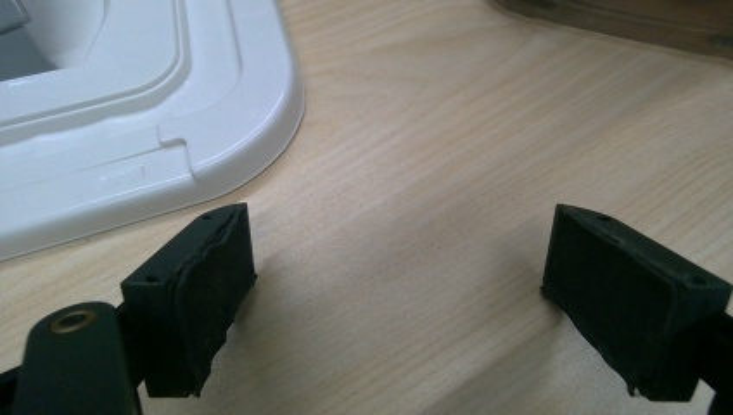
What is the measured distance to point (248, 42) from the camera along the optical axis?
0.131 metres

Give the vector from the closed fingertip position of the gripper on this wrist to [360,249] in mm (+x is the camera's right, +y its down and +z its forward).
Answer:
(-11, 5, -5)

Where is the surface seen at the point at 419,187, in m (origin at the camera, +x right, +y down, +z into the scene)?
(0.016, -0.006, 0.118)

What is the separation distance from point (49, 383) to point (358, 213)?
0.079m

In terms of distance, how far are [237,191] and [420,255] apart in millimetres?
59

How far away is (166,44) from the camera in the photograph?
0.132m

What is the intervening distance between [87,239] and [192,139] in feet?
0.139

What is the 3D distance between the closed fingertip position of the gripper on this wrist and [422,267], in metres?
0.014

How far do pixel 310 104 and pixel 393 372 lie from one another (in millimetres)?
92

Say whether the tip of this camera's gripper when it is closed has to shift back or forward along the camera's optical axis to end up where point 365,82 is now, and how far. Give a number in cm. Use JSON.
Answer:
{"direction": "forward", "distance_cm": 2.5}

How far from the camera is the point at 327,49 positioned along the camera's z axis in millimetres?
147

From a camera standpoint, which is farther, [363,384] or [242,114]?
[242,114]

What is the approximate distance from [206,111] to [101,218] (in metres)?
0.043

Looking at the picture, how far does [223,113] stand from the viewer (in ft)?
0.379

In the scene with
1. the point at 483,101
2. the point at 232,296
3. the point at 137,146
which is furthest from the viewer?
the point at 483,101

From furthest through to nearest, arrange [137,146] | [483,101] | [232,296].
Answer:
[483,101] > [137,146] > [232,296]

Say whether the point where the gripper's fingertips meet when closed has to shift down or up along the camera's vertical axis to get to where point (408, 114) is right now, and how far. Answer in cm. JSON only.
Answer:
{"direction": "up", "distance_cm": 4.0}

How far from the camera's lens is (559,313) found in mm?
100

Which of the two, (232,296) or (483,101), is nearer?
(232,296)

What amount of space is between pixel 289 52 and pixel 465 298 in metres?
0.099

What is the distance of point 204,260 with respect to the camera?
69 mm

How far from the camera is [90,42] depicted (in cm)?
13.7

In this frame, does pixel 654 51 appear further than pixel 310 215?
Yes

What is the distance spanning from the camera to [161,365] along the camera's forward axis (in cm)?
6.3

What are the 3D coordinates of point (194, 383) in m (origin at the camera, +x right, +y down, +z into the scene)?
(-0.030, 0.031, 0.065)

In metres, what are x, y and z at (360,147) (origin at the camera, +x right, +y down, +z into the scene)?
(-0.002, -0.020, 0.125)

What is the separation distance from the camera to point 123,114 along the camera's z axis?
0.123 m
